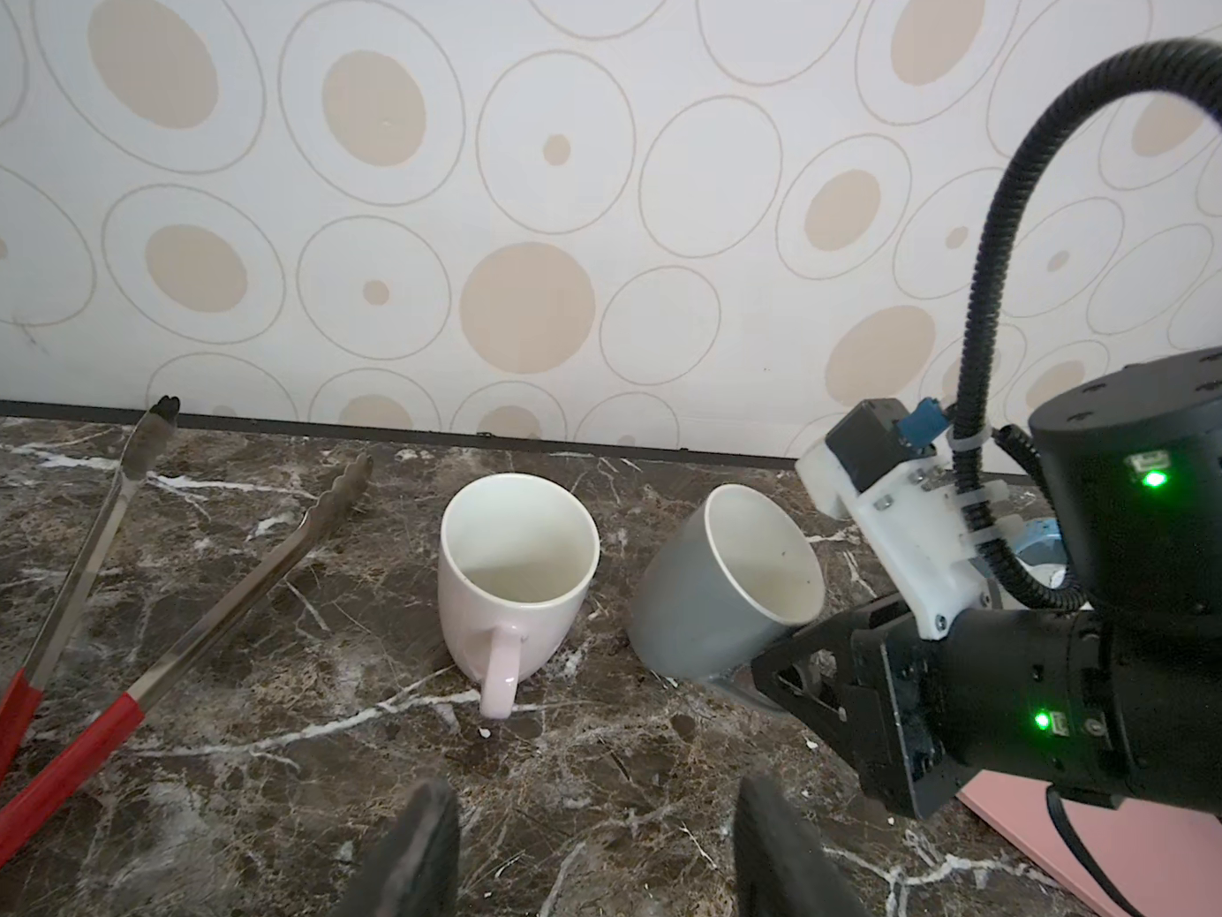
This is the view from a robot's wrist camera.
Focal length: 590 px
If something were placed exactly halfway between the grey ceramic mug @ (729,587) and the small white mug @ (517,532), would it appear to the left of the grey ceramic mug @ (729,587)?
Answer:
yes
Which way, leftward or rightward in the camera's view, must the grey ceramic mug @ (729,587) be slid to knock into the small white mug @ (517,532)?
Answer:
leftward
